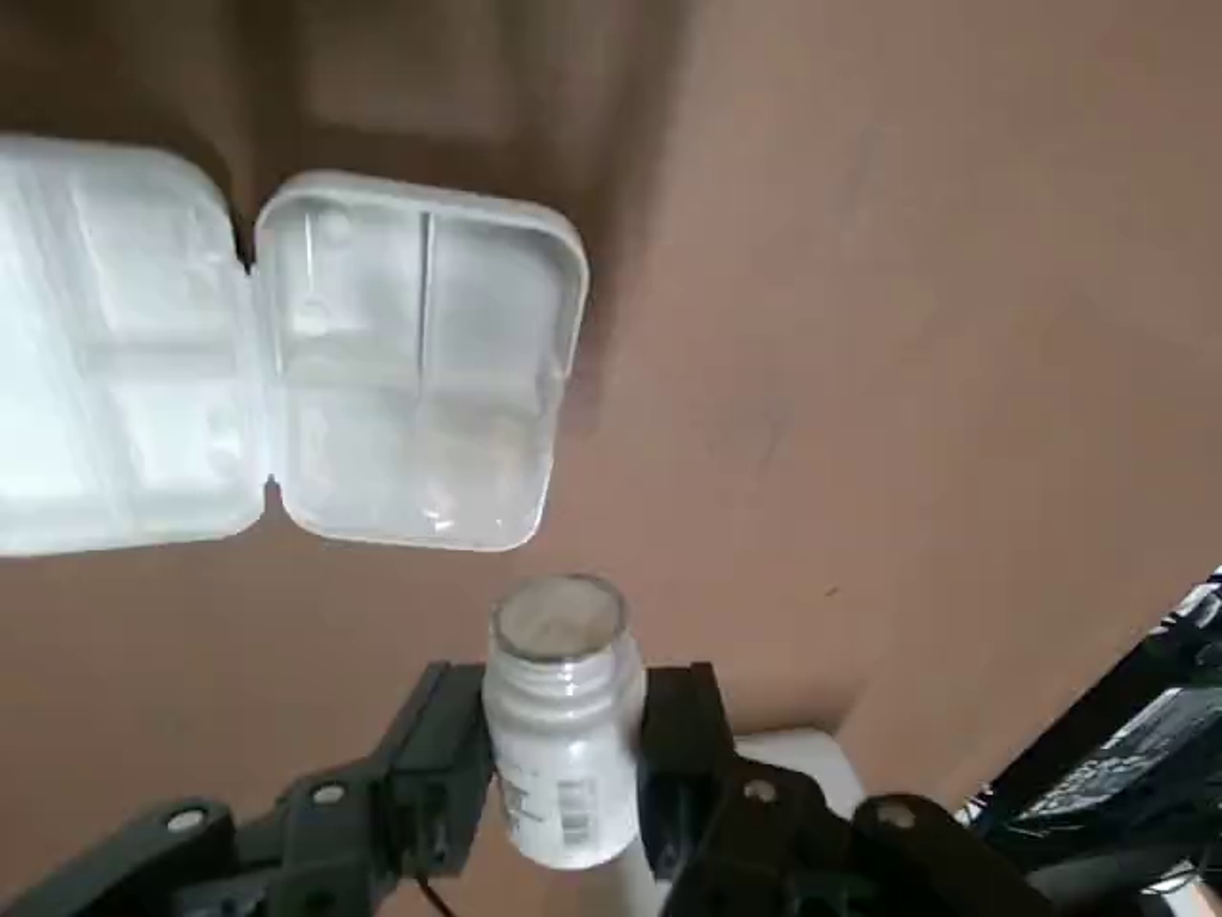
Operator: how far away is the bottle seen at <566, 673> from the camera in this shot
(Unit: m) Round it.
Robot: 0.11 meters
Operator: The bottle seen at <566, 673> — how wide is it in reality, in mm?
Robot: 25 millimeters
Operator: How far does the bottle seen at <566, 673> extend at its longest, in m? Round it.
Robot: 0.05 meters
